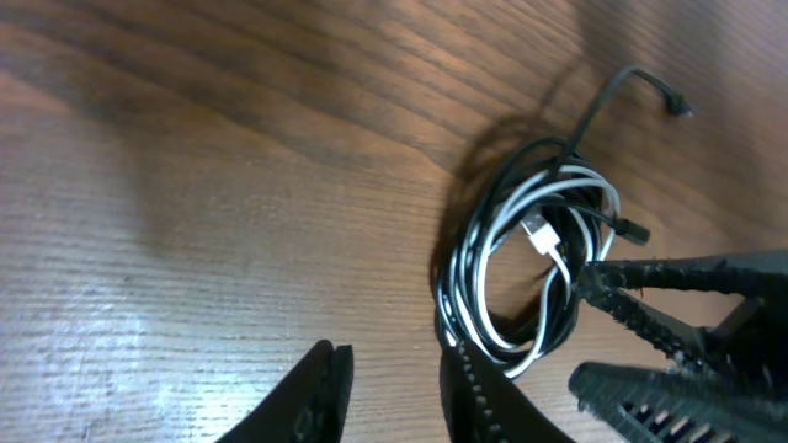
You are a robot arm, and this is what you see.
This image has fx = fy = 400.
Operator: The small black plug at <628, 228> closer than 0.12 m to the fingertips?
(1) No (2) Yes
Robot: 1
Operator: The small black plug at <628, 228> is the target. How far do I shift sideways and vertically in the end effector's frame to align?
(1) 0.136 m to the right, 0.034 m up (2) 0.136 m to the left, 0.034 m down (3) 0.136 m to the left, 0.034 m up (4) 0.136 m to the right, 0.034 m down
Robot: 4
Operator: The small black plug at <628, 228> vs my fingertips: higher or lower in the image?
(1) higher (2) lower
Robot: 1
